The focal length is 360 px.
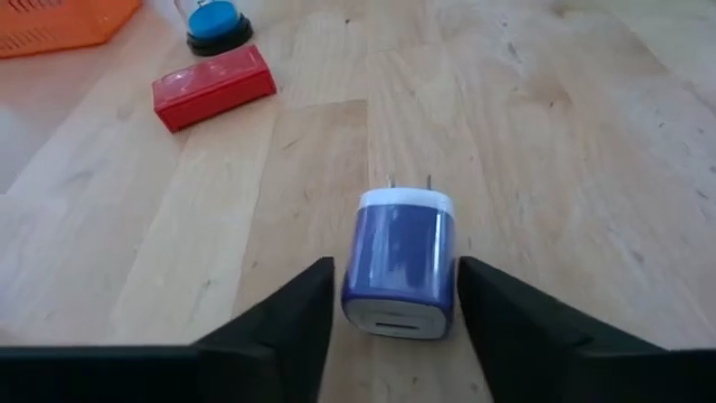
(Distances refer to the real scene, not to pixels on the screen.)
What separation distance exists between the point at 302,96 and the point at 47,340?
0.149 meters

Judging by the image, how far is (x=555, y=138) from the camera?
149mm

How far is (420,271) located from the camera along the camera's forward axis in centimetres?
8.8

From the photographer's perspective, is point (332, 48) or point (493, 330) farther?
point (332, 48)

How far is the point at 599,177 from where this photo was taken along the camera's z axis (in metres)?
0.133

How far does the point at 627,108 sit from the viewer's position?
0.153 meters

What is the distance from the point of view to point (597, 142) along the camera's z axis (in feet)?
0.472

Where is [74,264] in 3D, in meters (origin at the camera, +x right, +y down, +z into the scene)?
(-0.116, 0.024, 0.145)

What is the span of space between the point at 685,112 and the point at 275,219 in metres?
0.172

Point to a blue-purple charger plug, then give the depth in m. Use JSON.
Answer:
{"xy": [399, 263], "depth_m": 0.090}

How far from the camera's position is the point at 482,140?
0.154 meters

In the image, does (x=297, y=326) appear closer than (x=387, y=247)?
Yes

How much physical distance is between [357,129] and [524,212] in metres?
0.083

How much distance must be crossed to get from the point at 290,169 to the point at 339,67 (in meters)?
0.081

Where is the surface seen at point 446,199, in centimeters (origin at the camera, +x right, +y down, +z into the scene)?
(2.4, -0.1, 10.3)

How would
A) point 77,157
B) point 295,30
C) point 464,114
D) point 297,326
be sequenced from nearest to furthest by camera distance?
point 297,326 → point 464,114 → point 77,157 → point 295,30

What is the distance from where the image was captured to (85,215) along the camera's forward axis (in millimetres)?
163

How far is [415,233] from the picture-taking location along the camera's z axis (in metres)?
0.094
